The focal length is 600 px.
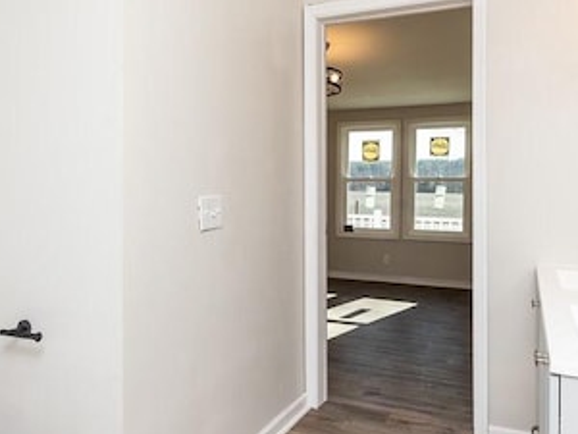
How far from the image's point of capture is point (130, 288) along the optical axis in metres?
1.75

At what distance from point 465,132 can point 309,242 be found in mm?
4837

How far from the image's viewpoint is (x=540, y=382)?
6.01 feet

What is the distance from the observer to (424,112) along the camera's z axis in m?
7.45

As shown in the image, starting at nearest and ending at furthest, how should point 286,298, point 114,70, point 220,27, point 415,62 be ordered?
point 114,70 < point 220,27 < point 286,298 < point 415,62

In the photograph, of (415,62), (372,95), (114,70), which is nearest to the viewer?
(114,70)

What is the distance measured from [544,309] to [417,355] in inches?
102

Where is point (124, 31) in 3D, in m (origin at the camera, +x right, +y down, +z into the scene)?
(-0.48, -0.54, 1.69)

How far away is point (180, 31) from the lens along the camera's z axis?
1961 mm

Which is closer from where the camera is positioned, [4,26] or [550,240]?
[4,26]

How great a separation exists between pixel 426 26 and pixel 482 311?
2.33 metres

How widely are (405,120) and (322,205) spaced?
4.75m

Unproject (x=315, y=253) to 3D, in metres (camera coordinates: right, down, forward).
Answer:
(0.12, 0.18, 3.04)

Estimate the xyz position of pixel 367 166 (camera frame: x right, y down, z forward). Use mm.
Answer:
(997, -664, 7843)

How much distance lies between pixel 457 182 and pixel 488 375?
495cm

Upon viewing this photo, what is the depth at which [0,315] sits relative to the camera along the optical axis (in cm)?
192

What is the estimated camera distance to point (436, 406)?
3246 mm

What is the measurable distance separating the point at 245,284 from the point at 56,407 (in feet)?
2.90

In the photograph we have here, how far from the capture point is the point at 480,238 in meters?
2.69

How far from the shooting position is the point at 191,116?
204 cm

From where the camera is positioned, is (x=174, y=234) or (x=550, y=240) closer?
(x=174, y=234)

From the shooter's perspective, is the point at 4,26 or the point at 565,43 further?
the point at 565,43

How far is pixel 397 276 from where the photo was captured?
25.4ft
